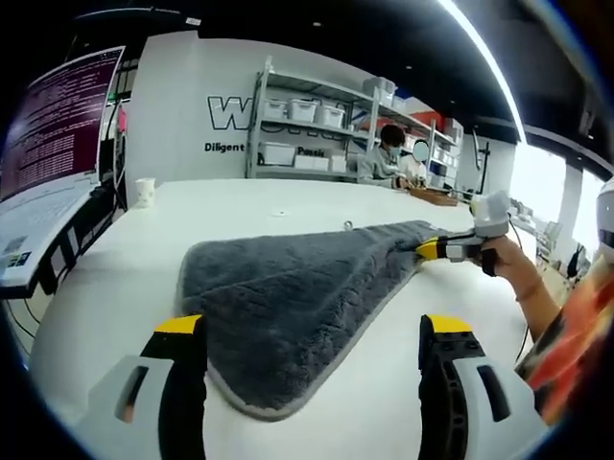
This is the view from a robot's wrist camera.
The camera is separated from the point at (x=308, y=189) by 0.94m.
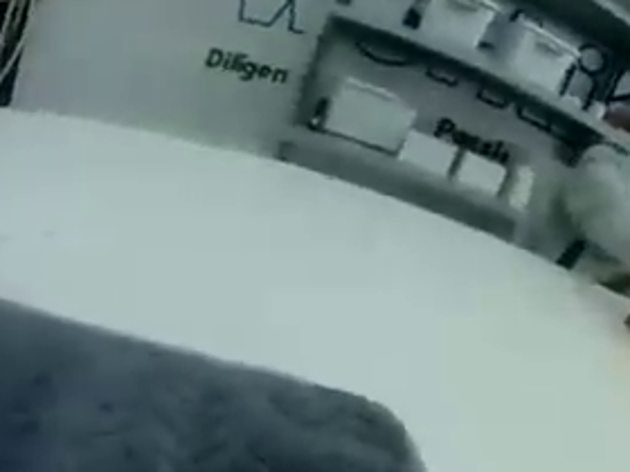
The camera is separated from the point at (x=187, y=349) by 0.26m.
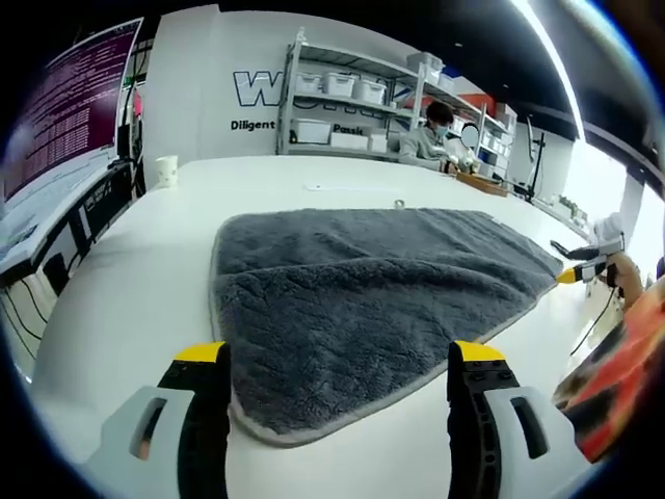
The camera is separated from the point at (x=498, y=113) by 3.34m.
